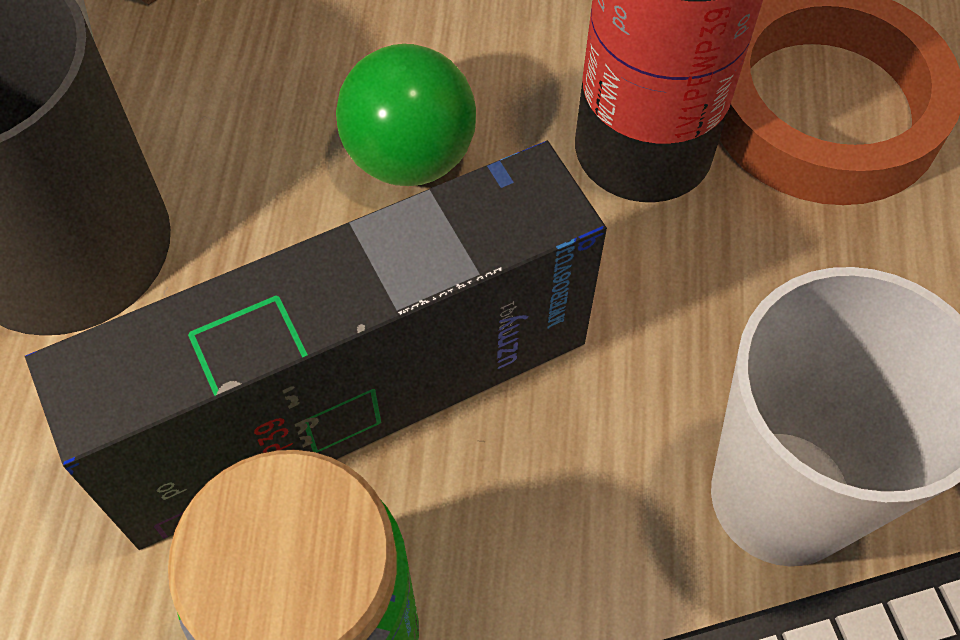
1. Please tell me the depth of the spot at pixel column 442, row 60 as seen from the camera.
0.434 m
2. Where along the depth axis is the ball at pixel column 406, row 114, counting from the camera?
0.421 m
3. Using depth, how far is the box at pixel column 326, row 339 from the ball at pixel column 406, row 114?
0.120 m
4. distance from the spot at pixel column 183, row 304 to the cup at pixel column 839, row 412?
0.225 m
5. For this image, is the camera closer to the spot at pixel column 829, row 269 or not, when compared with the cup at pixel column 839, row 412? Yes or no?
Yes
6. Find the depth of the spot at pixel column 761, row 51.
0.494 m
